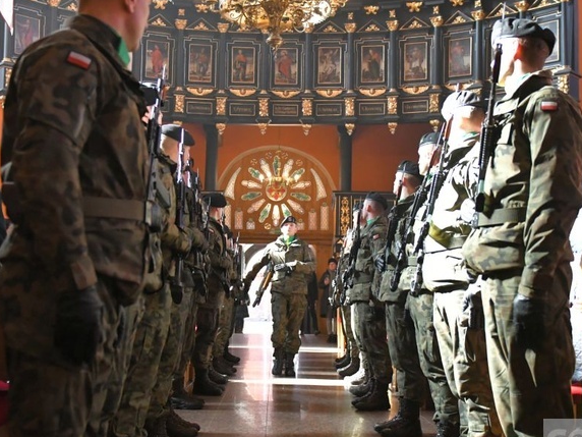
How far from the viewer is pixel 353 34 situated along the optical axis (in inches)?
589

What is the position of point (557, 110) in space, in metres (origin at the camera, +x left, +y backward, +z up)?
(-0.99, -2.79, 0.40)

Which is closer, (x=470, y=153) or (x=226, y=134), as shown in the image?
(x=470, y=153)

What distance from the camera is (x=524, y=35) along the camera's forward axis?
3.11 m

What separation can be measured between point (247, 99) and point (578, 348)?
12055 mm

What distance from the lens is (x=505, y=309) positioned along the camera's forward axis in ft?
9.33

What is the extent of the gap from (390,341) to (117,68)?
3765 mm

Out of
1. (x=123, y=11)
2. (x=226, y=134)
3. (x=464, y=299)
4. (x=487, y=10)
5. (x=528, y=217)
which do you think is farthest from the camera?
(x=226, y=134)

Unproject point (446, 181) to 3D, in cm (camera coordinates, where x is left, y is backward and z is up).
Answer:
(-84, -407, 20)

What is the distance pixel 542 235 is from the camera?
2690mm

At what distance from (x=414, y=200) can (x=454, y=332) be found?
1.58m

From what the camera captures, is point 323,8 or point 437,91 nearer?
point 323,8

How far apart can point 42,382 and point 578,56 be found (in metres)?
12.1

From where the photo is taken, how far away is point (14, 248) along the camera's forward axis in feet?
6.66

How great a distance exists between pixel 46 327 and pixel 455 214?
7.90ft

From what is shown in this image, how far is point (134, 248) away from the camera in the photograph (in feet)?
7.14

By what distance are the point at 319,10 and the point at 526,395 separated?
26.7 feet

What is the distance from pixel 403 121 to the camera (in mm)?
14723

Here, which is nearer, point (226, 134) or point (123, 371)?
point (123, 371)

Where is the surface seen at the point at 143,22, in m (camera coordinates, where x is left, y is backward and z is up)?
(0.48, -2.43, 0.64)

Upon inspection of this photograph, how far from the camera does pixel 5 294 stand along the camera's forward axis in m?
2.03

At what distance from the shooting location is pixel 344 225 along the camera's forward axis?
15.8m

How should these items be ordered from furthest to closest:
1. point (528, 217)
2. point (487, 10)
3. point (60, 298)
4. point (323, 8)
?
1. point (487, 10)
2. point (323, 8)
3. point (528, 217)
4. point (60, 298)
